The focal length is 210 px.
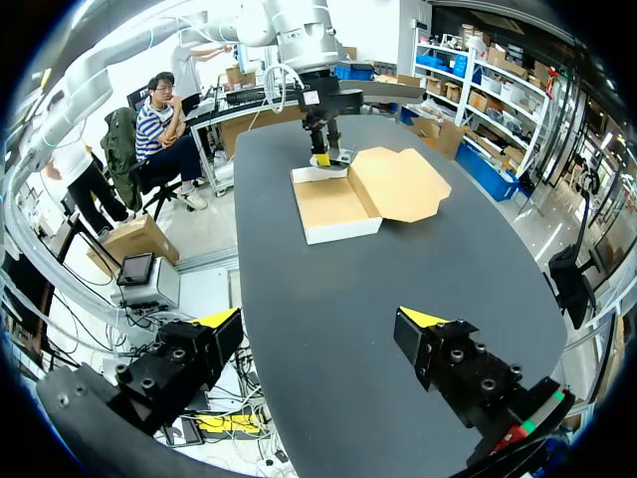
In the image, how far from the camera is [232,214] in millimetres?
1497

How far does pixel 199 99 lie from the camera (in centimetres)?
138.1

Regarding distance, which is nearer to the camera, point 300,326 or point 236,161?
point 300,326

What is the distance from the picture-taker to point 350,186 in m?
0.493

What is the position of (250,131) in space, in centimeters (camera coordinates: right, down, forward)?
(-29.1, -44.2, 74.8)

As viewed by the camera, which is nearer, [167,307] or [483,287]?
[483,287]

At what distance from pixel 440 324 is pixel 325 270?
0.924 ft

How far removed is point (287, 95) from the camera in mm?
1233

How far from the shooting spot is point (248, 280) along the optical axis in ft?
1.116

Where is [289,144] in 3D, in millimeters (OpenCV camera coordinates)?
(-106, -315, 645)

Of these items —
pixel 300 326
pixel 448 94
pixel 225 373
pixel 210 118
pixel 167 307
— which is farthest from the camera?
pixel 448 94

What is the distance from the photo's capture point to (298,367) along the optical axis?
9.95 inches

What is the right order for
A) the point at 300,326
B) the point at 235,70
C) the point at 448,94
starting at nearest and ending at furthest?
the point at 300,326 < the point at 235,70 < the point at 448,94

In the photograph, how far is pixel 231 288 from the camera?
108.8 cm

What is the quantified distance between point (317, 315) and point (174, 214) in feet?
5.973

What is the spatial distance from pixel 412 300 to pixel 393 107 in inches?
122.03

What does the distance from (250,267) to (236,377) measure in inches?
29.74

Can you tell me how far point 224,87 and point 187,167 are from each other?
1.431 meters

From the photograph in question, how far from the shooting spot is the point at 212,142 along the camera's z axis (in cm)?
207.4

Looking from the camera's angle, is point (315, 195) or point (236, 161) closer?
point (315, 195)

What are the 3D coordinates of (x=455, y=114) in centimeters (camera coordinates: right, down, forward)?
(202.6, -189.0, 225.3)

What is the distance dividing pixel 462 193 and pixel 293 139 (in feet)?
1.893

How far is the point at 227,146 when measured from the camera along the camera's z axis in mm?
1488
